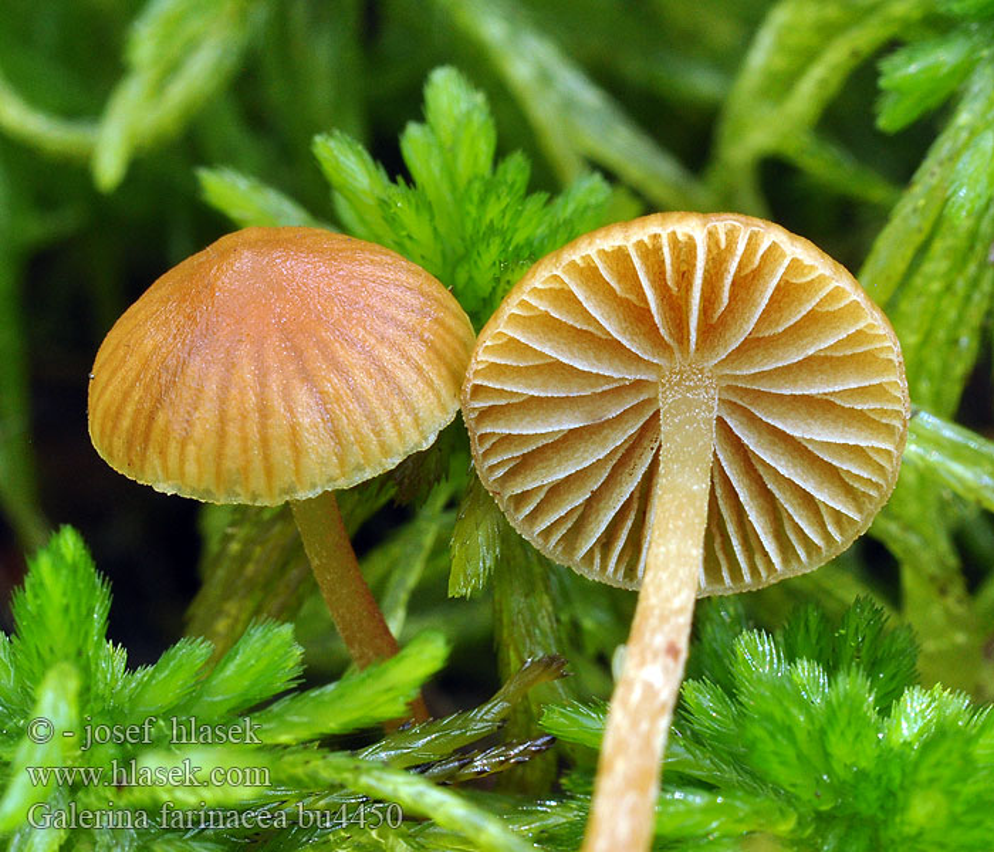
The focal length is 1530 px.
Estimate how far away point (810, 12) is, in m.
0.070
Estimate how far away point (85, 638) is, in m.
0.050
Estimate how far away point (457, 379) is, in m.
0.051
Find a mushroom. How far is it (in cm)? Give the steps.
Pixel: (281, 385)
Edges: (111, 334), (435, 436)
Span in the image = √((435 - 111)² + (436 - 334)²) = 340 px
Real span ≈ 1.1 cm
Distance from the camera = focal length × real span / span in the image = 1530 × 1.1 / 340 = 5.0 cm
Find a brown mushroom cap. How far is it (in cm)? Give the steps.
Pixel: (663, 328)
Edges: (463, 388), (906, 405)
Span in the image = √((906 - 463)² + (405 - 388)²) = 443 px
Real span ≈ 1.6 cm
Distance from the camera = focal length × real span / span in the image = 1530 × 1.6 / 443 = 5.5 cm
